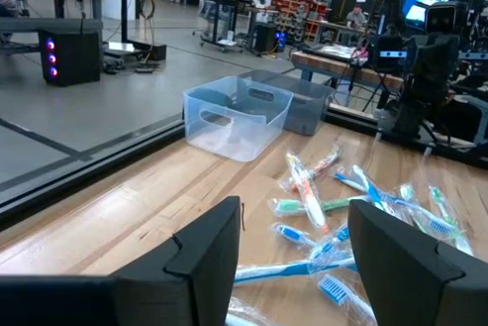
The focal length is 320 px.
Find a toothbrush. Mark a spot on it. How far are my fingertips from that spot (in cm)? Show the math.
Where the fingertips would meet: pixel (296, 218), depth ≈ 11.0 cm
Toothbrush: pixel (337, 289), depth ≈ 29.4 cm
Ahead = object depth - fingertip depth = 29.4 - 11.0 = 18.4 cm
Right of the fingertips ≈ 5.4 cm
Down from the fingertips ≈ 9.8 cm
Distance = √(ahead² + right² + down²) = √(18.4² + 5.4² + 9.8²) = 21.5 cm
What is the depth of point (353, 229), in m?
0.100
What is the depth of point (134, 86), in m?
3.457
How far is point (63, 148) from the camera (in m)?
2.080
